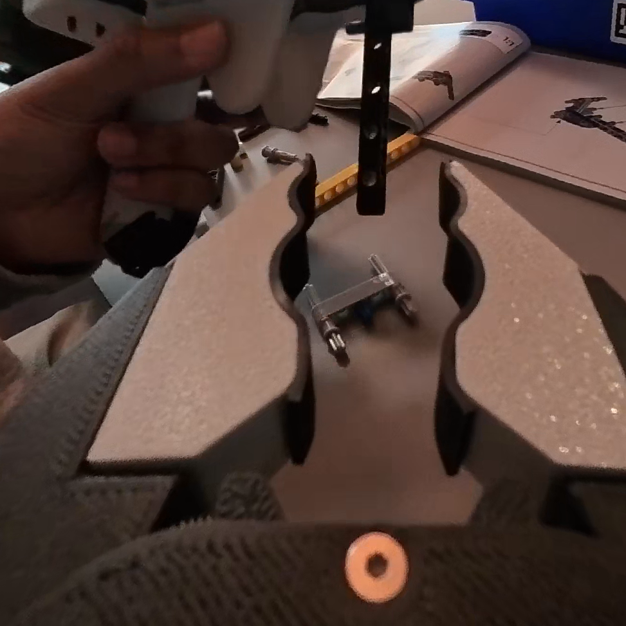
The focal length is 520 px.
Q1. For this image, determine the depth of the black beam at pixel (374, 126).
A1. 15.8 centimetres

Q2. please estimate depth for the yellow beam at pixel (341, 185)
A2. 27.2 centimetres

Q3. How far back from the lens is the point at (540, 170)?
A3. 24.1 centimetres

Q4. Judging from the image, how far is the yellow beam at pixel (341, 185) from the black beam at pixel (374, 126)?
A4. 11.5 centimetres

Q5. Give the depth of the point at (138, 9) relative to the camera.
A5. 18.3 centimetres

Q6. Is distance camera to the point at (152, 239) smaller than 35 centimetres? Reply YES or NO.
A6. YES

